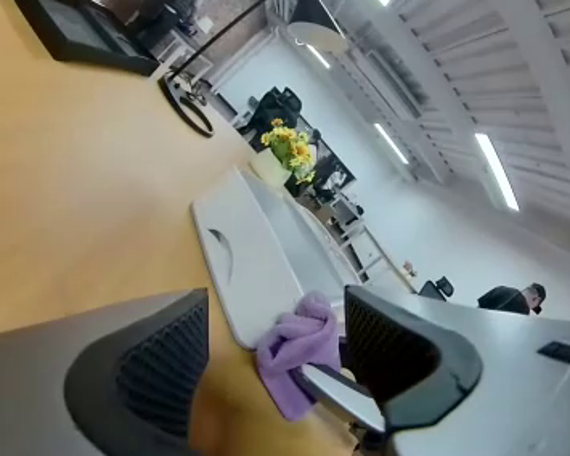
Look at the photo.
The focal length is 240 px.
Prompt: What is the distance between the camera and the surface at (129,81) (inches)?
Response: 14.3in.

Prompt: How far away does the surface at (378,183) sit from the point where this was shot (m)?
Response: 5.098m.

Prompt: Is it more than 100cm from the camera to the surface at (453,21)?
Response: Yes.

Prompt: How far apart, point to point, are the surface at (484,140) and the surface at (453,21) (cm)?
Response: 132.9cm.

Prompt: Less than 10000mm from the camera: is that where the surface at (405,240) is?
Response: Yes.

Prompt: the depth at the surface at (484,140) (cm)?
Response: 209.2cm.

